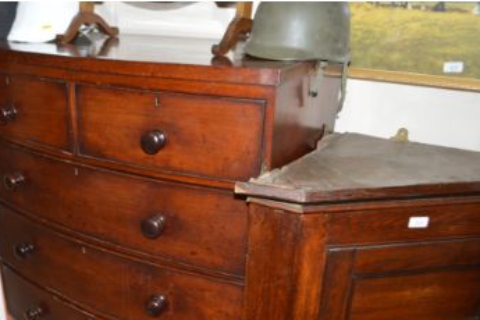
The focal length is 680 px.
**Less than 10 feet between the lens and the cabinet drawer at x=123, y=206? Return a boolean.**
true

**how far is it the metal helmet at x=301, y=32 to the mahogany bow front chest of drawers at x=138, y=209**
~2.1 feet

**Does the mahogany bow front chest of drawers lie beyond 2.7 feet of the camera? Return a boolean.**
true

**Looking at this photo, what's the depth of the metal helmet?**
~5.7 feet

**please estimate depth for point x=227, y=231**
~5.7 feet

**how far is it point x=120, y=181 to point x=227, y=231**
~1.1 feet

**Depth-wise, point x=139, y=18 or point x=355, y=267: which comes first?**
point x=355, y=267

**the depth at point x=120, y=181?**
~6.0 feet

